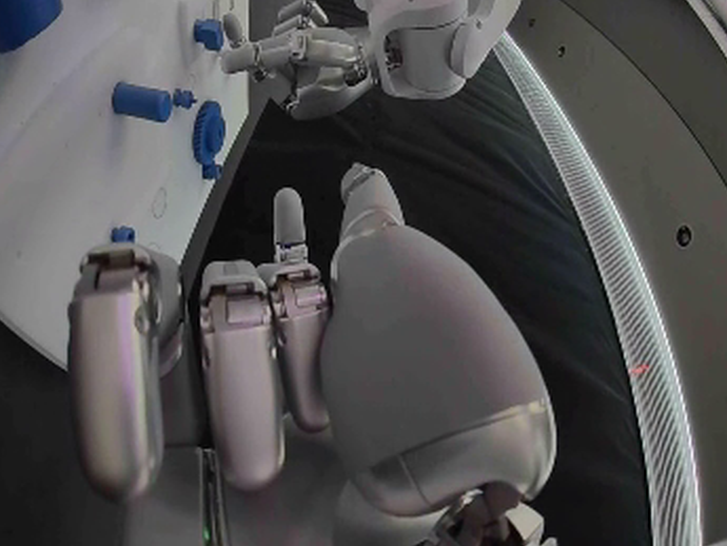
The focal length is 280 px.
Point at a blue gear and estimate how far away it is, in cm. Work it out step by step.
Position in the image: (209, 129)
Edge pixels: (208, 102), (208, 178)
Size in the image = 178 − 102 = 76 px
True size ≈ 7.4 cm
Distance from the camera = focal length × true size ÷ size in the image = 280 × 7.4 ÷ 76 = 27.3 cm
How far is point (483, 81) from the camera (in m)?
1.88
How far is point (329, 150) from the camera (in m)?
1.00
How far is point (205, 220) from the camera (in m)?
0.36
